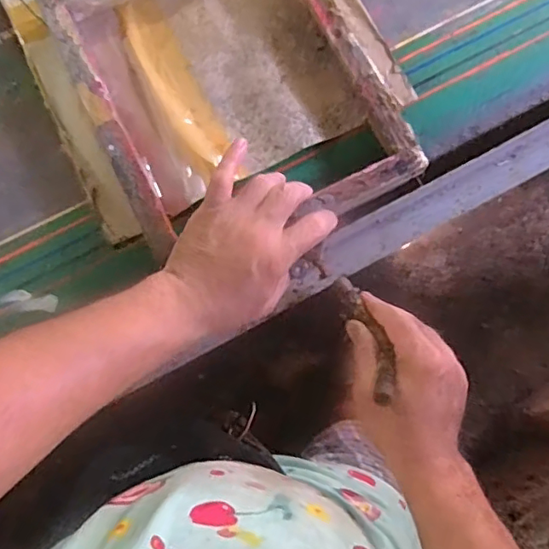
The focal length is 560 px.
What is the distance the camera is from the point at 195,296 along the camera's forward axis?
0.436 metres

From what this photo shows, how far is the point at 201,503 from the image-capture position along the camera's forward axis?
38.8cm

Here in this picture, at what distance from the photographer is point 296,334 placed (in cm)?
144.6

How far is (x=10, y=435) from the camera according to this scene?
0.335 meters

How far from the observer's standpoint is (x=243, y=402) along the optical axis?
1434 millimetres

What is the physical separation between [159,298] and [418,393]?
0.213 metres

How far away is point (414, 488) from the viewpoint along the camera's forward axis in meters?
0.435

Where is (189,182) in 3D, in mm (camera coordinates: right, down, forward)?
(-84, -92, 545)

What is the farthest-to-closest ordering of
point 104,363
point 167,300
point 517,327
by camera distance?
point 517,327 > point 167,300 > point 104,363

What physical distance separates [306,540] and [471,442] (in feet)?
3.736

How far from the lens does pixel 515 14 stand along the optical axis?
58.2 cm

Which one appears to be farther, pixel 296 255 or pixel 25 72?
pixel 25 72

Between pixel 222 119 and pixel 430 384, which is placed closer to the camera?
pixel 430 384

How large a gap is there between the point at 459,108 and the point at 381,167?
0.134 m

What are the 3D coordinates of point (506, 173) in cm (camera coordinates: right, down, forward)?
(23.9, -10.5, 56.3)

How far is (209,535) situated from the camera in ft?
1.168

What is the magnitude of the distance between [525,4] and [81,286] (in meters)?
0.555

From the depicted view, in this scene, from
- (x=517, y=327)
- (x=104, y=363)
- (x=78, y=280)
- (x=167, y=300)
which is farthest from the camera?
(x=517, y=327)

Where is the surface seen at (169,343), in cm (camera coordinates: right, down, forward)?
(-7.9, 5.1, 42.1)

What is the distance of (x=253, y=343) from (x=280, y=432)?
9.83 inches

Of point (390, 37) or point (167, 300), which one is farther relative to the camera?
point (390, 37)

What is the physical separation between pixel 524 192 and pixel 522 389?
1.708 ft

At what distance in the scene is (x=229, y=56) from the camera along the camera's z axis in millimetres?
569
